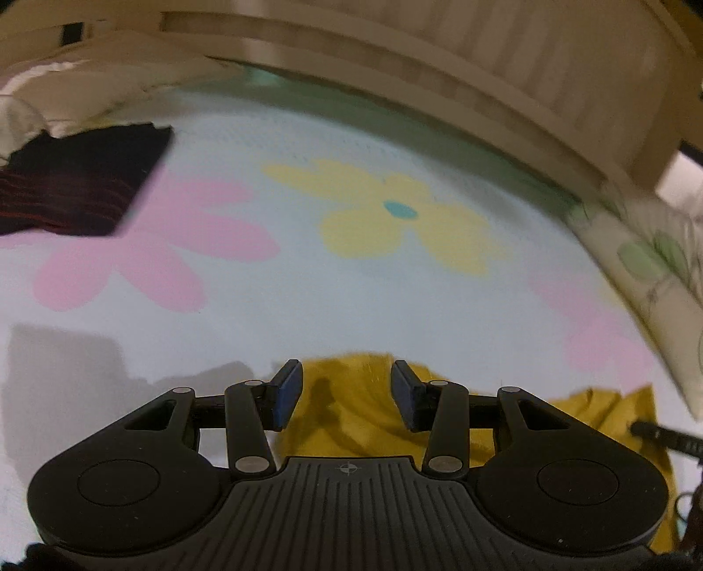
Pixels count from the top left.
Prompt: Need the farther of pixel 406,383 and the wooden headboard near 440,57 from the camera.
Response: The wooden headboard near 440,57

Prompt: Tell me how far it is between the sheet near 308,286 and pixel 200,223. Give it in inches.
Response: 4 inches

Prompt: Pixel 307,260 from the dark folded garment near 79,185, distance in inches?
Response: 9 inches

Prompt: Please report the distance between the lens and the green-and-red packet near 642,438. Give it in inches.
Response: Not visible

